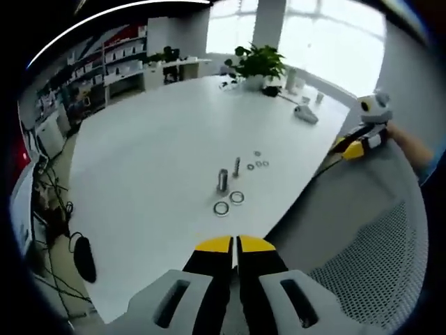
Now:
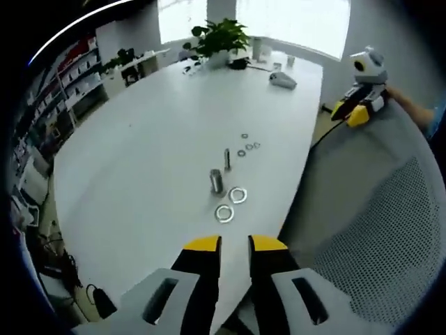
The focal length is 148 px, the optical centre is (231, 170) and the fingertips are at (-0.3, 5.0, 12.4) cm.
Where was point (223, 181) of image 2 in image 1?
[228, 183]
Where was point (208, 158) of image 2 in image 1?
[221, 162]
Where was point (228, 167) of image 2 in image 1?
[236, 174]
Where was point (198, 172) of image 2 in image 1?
[209, 171]
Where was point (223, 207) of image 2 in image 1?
[222, 204]
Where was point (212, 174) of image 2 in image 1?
[221, 173]
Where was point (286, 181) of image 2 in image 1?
[282, 197]
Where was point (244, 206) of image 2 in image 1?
[240, 208]
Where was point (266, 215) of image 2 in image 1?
[257, 220]
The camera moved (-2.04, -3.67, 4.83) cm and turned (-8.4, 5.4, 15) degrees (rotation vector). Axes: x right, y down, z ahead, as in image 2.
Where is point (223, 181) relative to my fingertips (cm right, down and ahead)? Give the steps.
Same point in image 1: (228, 183)
Lens distortion: small
With the camera's turn undone = (228, 183) rotated by (8.4, -5.4, -15) degrees = (215, 164)
Disparity in y = 164 - 181 = -17 px
Pixels from centre = 164 - 170 = -6 px
Depth = (focal length * move down - pixels from centre * move ahead) / disparity = (148 * (-3.67) - (-6) * 4.83) / (-17) = (-543.16 - (-28.98)) / (-17) = -514.18 / (-17) = 30.2 cm
Right of the camera ~ -1.7 cm
Down from the camera ~ 2.4 cm
From the fingertips = (right, down, depth) - fingertips = (-1.7, 2.4, 30.2) - (-0.3, 5.0, 12.4) = (-1.4, -2.6, 17.8) cm
Is that point where the fingertips would close? no
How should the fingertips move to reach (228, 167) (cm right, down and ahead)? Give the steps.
Same point in image 1: (236, 174)
Lens distortion: small
With the camera's turn undone = (236, 174) rotated by (8.4, -5.4, -15) degrees = (220, 153)
Disparity in y = 153 - 167 = -14 px
Pixels from centre = 153 - 170 = -17 px
Depth = (focal length * move down - pixels from centre * move ahead) / disparity = (148 * (-3.67) - (-17) * 4.83) / (-14) = (-543.16 - (-82.11)) / (-14) = -461.05 / (-14) = 32.9 cm
Right of the camera = (x - centre x) * depth / focal length = (228 - 231) * 32.9 / 148 = -0.7 cm
Down from the camera = (y - centre y) * depth / focal length = (167 - 170) * 32.9 / 148 = -0.7 cm
From the fingertips = (right, down, depth) - fingertips = (-0.7, -0.7, 32.9) - (-0.3, 5.0, 12.4) = (-0.4, -5.7, 20.5) cm
Is that point where the fingertips would close? no
